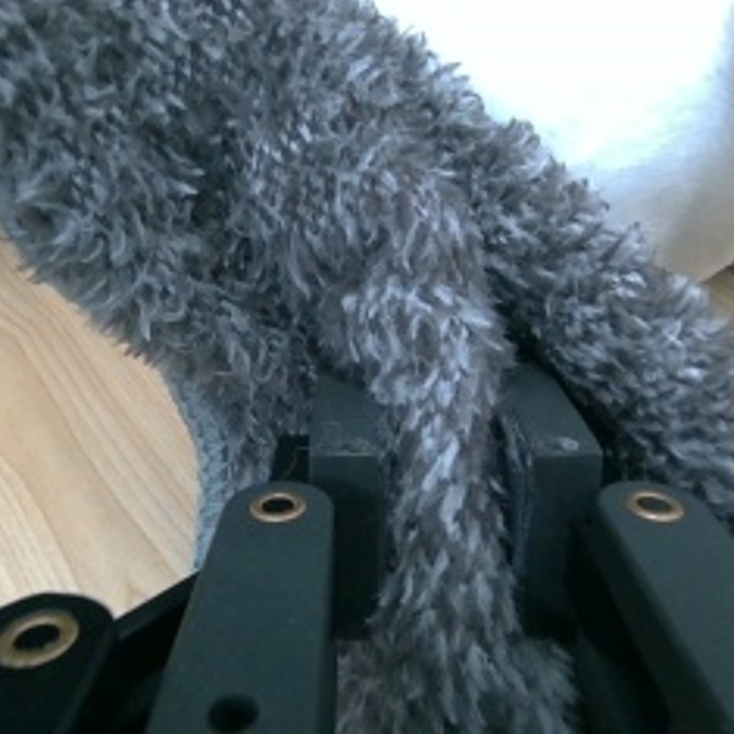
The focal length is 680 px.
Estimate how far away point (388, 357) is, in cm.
8.4
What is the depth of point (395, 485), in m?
0.080
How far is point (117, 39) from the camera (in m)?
0.086
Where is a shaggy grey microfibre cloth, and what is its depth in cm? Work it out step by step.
Pixel: (254, 179)
Edges: (203, 484), (557, 163)
Apparent span = √((557 − 203)² + (484 − 163)²) = 478 px
Actual span ≈ 6.8 cm
Distance from the camera = focal length × actual span / apparent span = 680 × 6.8 / 478 = 9.7 cm
